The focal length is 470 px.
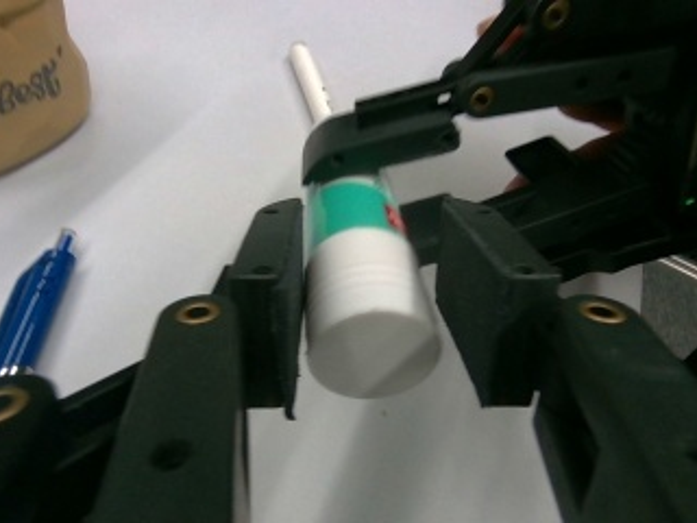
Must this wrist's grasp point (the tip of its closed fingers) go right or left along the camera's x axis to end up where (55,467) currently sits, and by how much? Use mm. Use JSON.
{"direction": "left", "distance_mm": 42}

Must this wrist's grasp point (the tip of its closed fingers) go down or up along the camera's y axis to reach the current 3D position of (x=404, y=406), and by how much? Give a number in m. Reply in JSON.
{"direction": "down", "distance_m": 0.048}

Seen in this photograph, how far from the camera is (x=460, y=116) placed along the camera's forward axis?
278 mm

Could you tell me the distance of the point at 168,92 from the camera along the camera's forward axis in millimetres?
238

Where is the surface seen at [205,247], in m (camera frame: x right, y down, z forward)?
(-0.057, -0.006, 0.187)

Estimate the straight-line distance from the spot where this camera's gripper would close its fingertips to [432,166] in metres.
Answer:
0.15

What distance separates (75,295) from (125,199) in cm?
4.8

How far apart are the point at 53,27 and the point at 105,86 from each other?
6.0cm

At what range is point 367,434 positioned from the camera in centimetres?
15.6

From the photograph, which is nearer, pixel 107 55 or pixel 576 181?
pixel 576 181

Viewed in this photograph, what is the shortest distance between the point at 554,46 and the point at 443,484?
0.424 feet

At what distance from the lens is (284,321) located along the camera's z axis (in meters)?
0.07

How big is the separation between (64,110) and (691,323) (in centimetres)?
134.5

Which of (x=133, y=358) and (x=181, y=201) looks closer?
(x=133, y=358)

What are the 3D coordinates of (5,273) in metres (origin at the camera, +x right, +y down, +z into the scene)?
(-0.121, 0.004, 0.163)

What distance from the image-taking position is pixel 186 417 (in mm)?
49

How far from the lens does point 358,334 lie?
0.253ft

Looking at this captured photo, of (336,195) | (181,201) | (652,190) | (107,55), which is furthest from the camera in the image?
(107,55)

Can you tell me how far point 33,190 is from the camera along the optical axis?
0.612 ft

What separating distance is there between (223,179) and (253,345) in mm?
154

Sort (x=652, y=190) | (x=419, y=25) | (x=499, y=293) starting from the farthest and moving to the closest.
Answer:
(x=419, y=25), (x=652, y=190), (x=499, y=293)

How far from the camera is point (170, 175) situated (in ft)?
0.68

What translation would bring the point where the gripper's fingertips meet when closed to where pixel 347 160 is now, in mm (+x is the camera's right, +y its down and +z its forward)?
(-8, -27, 7)

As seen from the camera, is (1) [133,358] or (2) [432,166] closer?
(1) [133,358]

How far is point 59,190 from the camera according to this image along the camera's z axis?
189 millimetres

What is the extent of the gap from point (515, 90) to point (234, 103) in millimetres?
169

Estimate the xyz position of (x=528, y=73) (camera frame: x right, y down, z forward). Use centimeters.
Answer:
(4.1, -4.3, 10.9)
